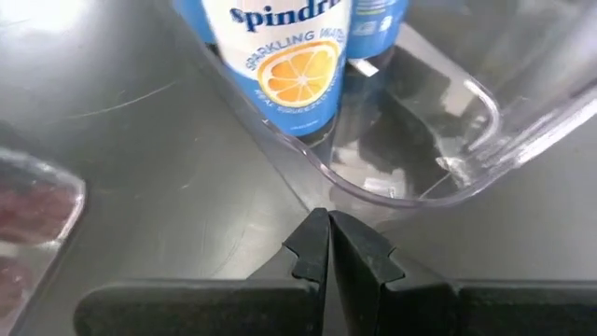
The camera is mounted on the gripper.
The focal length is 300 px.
Work out which of the point at 205,64 and the point at 259,281 is closer to the camera.
[A] the point at 259,281 [B] the point at 205,64
Answer: [A]
Quick check: how far is the point at 259,281 from the point at 555,216?
[A] 202 mm [B] 566 mm [C] 338 mm [D] 121 mm
Answer: [A]
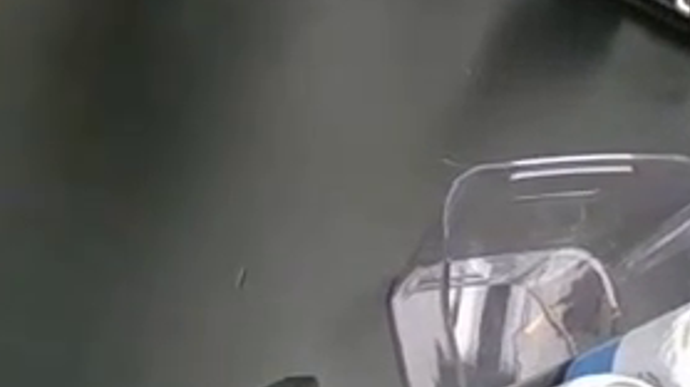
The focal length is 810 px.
Work out which of the point at 663,365 and the point at 232,85 is closer to the camera.
[A] the point at 663,365 [B] the point at 232,85
Answer: [A]
Quick check: how far is the point at 455,60 from the point at 217,323?
[A] 233 mm [B] 154 mm
Answer: [A]
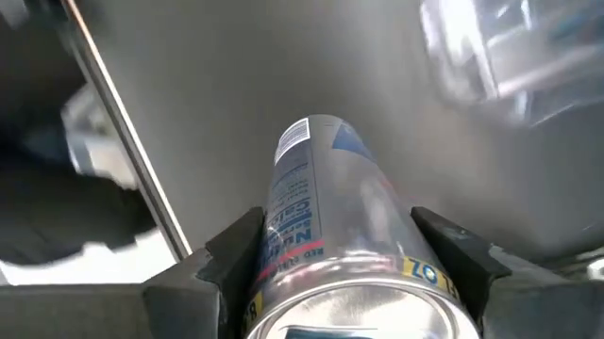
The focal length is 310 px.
Work out which of the point at 516,194 and the point at 124,236 is closer to the camera.
[A] the point at 124,236 [B] the point at 516,194
Answer: [B]
Quick check: how far is the point at 516,194 from the point at 180,273?
[A] 554 mm [B] 330 mm
Answer: [B]
